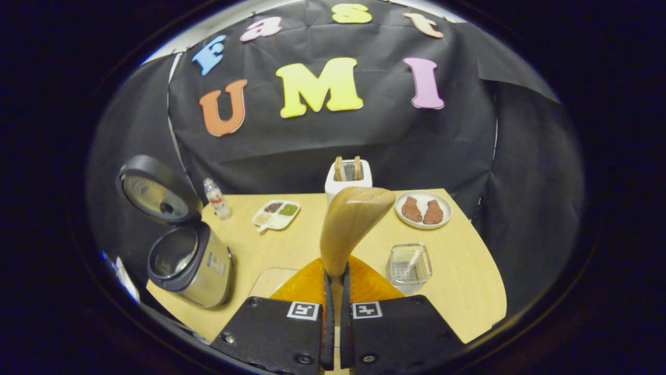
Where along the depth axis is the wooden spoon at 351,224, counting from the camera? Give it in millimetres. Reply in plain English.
From where the picture was taken, the wooden spoon at 351,224 is about 86 millimeters away.
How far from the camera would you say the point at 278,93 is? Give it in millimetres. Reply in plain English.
The depth of the point at 278,93 is 585 millimeters.
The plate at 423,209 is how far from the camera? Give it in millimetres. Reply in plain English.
From the lens, the plate at 423,209 is about 495 millimeters away.
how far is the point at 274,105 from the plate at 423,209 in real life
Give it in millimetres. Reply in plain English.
The Euclidean distance from the plate at 423,209 to the point at 274,105 measures 751 millimeters.
